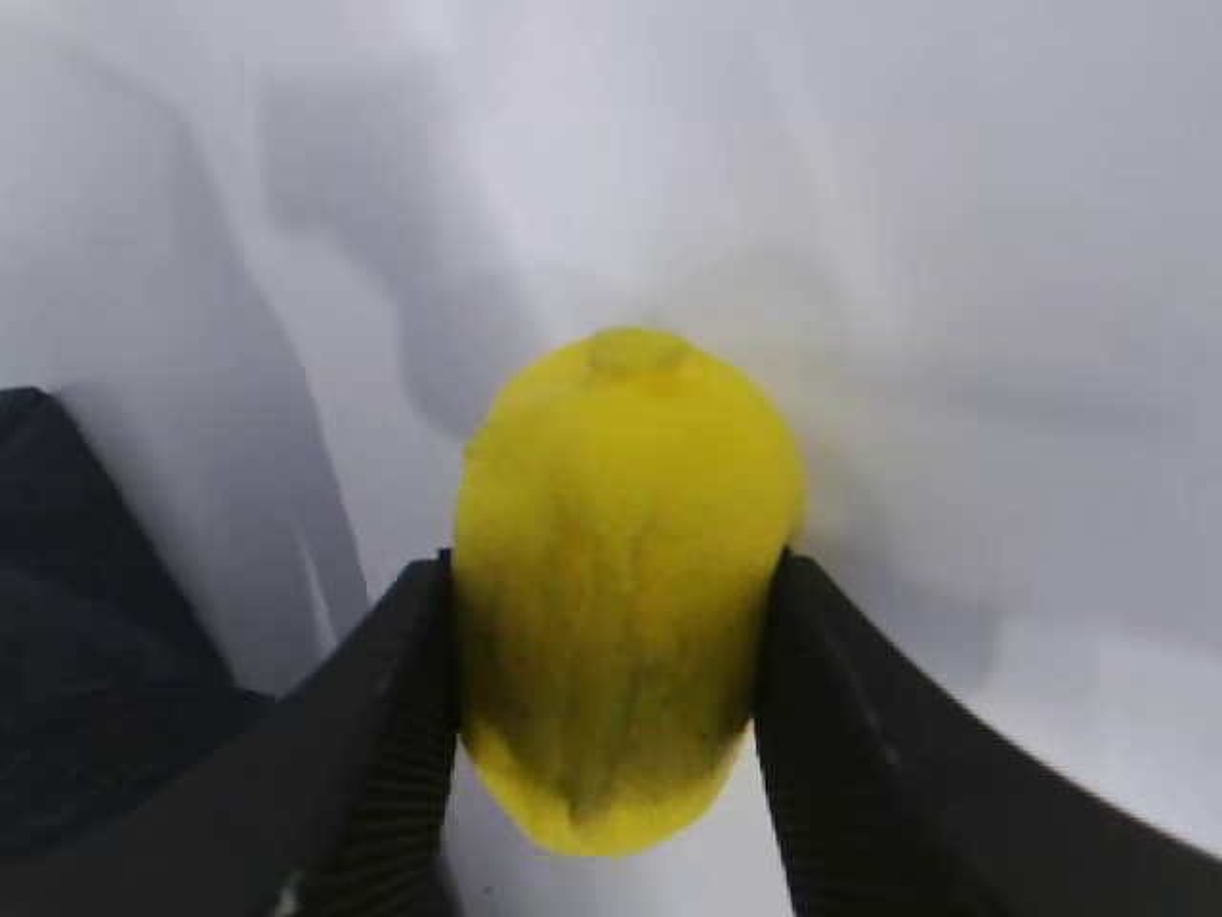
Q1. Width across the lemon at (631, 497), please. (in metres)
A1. 0.036m.

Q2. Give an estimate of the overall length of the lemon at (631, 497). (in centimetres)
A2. 6.3cm.

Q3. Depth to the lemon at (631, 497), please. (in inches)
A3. 3.8in.

